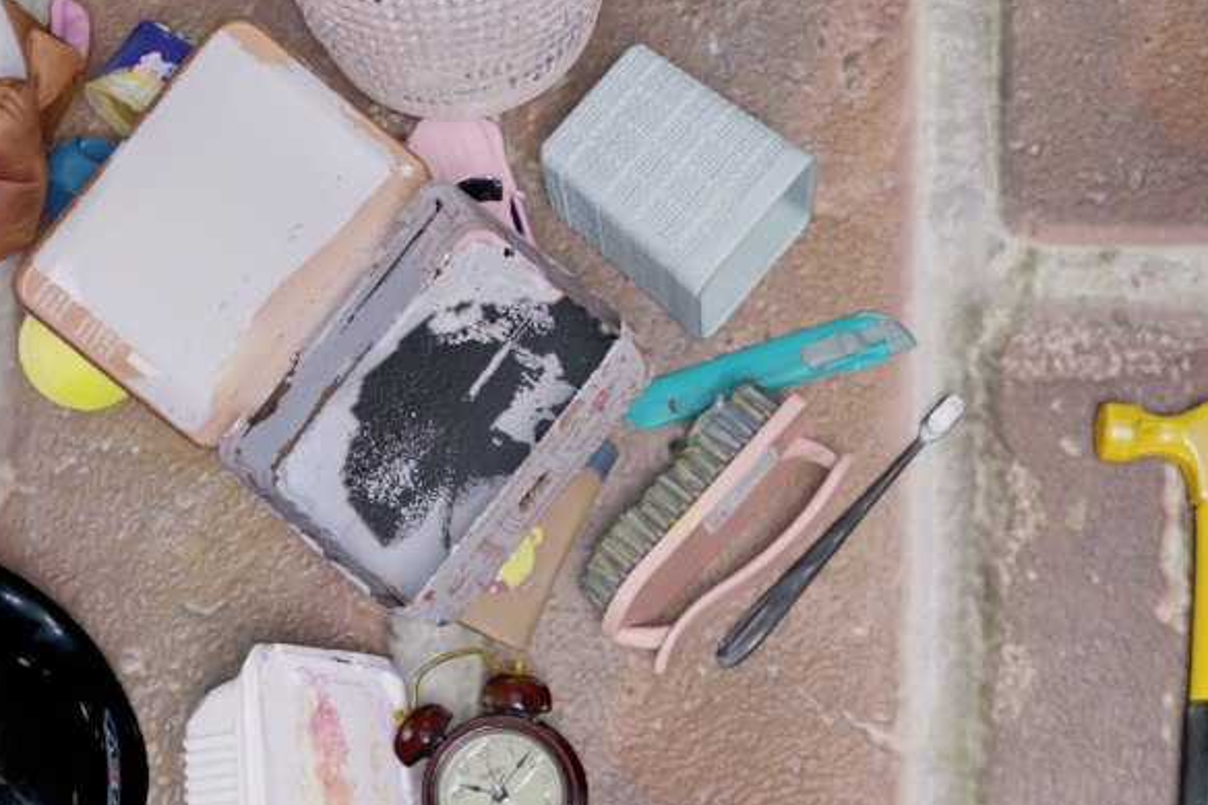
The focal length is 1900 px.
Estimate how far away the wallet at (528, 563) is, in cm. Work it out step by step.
Opposite edges: (602, 444), (506, 649)
Real size parallel to the image plane ≈ 11.3 cm
Size in pixels = √((602 − 506)² + (649 − 444)²) = 226 px
Depth = focal length × real size / size in pixels = 1900 × 11.3 / 226 = 95.0 cm
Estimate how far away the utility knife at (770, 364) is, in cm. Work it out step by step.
Opposite edges: (627, 412), (905, 327)
Real size parallel to the image plane ≈ 14.6 cm
Size in pixels = √((905 − 627)² + (412 − 327)²) = 291 px
Depth = focal length × real size / size in pixels = 1900 × 14.6 / 291 = 95.3 cm
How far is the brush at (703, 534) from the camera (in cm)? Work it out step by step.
Opposite edges: (602, 634), (820, 443)
Real size parallel to the image plane ≈ 14.1 cm
Size in pixels = √((820 − 602)² + (634 − 443)²) = 290 px
Depth = focal length × real size / size in pixels = 1900 × 14.1 / 290 = 92.4 cm
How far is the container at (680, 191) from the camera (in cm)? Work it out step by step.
Opposite edges: (578, 103), (771, 268)
Real size parallel to the image plane ≈ 12.6 cm
Size in pixels = √((771 − 578)² + (268 − 103)²) = 254 px
Depth = focal length × real size / size in pixels = 1900 × 12.6 / 254 = 94.3 cm
